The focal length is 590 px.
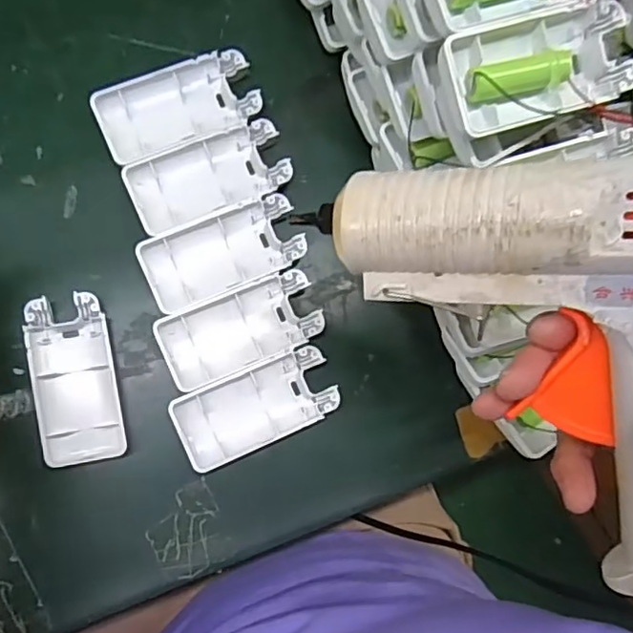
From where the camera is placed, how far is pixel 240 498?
13.45 inches

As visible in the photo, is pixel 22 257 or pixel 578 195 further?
pixel 22 257

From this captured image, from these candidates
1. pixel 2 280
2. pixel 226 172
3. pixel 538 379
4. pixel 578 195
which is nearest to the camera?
pixel 578 195

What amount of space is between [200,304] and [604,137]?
0.228m

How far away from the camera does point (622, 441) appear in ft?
0.728

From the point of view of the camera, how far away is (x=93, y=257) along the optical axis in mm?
350

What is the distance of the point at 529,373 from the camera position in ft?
0.746

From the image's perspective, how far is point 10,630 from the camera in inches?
12.01

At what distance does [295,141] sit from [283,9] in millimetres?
86

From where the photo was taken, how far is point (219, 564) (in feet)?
1.083

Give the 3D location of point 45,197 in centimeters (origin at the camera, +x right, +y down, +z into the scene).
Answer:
(-16.1, -6.8, 35.2)

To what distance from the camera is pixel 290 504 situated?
0.354 m

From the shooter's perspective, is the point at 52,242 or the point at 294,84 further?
the point at 294,84

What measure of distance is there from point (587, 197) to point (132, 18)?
12.03 inches

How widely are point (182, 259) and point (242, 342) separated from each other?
6.1 cm

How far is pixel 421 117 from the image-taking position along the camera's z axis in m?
0.328

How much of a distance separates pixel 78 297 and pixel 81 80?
136 millimetres

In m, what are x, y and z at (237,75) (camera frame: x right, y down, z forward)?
(-0.050, -0.142, 0.378)

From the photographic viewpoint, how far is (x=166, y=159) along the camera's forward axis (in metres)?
0.360

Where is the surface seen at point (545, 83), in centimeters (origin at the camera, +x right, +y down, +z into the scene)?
(10.3, -10.4, 29.4)

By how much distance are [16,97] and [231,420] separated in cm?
22.9

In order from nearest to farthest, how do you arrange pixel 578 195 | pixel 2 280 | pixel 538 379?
pixel 578 195 → pixel 538 379 → pixel 2 280

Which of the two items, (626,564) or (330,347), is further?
(330,347)
